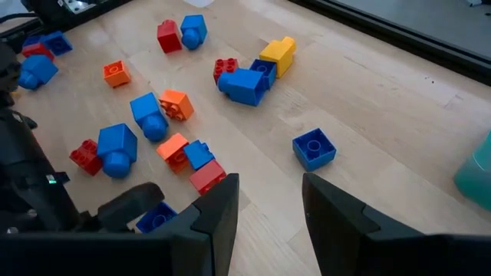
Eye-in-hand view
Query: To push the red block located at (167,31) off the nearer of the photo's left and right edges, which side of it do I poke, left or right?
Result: Right
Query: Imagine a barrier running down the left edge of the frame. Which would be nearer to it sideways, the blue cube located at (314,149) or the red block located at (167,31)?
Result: The red block
